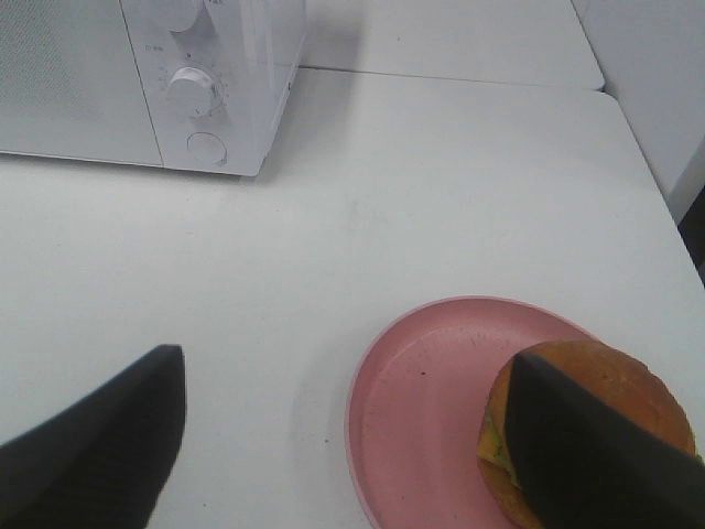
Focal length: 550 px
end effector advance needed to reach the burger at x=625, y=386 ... 139 mm
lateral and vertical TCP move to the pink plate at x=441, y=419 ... 64 mm right; 172 mm down
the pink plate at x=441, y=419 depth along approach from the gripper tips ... 204 mm
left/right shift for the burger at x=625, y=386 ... 144 mm right
